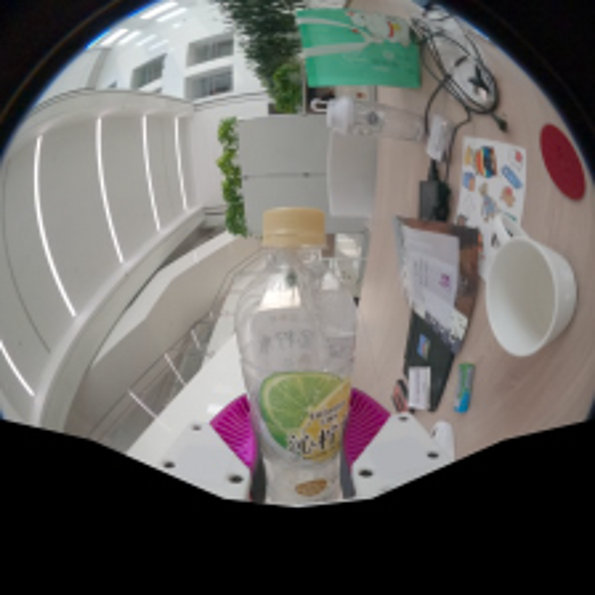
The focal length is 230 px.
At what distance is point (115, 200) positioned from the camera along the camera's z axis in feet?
13.26

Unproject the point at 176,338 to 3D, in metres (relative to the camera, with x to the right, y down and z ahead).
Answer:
(-3.037, 1.064, 5.210)

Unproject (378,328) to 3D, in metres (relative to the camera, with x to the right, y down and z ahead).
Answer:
(0.288, 0.113, 0.790)

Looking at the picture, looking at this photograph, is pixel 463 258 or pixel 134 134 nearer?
pixel 463 258

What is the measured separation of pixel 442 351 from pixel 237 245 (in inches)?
272.00

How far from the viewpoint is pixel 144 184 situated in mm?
5020

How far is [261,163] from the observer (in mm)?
2461

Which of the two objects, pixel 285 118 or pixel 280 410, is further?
pixel 285 118

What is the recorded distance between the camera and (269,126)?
84.46 inches

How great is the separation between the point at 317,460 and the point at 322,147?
9.410ft

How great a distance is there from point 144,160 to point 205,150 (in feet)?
6.79

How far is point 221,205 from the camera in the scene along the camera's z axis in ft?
23.79

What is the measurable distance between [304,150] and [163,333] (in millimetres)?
4777

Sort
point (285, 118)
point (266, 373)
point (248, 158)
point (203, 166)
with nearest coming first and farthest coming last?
point (266, 373)
point (285, 118)
point (248, 158)
point (203, 166)

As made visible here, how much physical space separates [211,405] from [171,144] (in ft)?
24.61

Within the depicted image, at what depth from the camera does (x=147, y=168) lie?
15.950ft

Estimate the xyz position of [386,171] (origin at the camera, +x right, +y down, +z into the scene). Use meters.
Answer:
(0.273, -0.384, 0.603)

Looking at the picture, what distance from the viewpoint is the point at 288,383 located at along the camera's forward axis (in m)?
0.09

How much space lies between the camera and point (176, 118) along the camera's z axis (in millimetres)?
5045

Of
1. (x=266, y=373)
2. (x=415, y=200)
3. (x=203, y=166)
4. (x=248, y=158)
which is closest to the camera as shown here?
(x=266, y=373)

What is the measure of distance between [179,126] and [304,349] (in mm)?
8498

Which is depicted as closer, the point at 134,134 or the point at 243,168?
the point at 243,168

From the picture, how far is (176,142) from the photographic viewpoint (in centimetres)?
559.3
